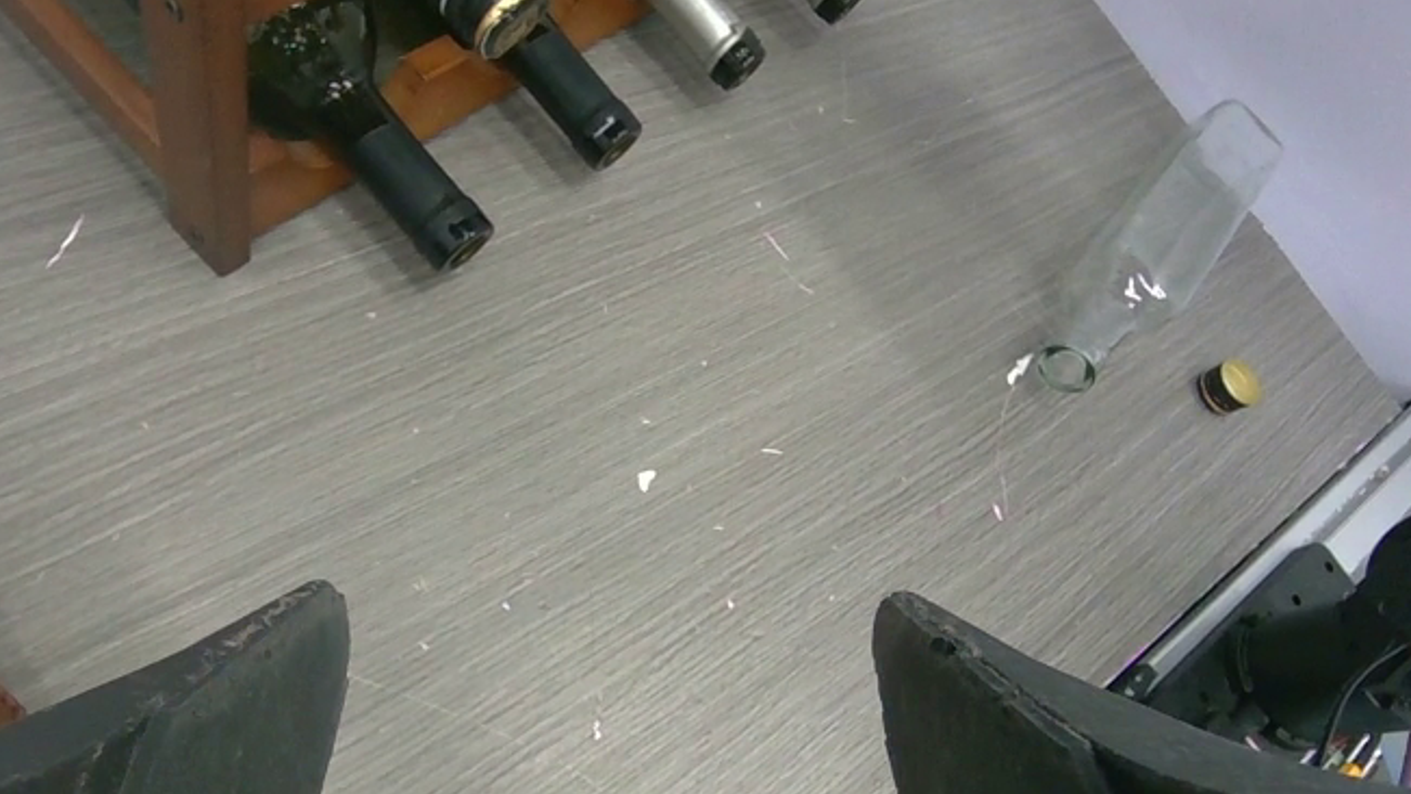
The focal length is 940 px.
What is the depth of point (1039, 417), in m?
0.49
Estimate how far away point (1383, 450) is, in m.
0.58
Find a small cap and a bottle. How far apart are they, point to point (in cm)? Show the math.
Small cap: at (1227, 382), depth ≈ 52.9 cm
Bottle: at (1138, 274), depth ≈ 48.8 cm
Difference in the image plane ≈ 9.0 cm
Depth difference = 52.9 - 48.8 = 4.1 cm
Total distance = √(difference in the image plane² + depth difference²) = √(9.0² + 4.1²) = 9.9 cm
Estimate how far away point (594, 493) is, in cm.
38.7
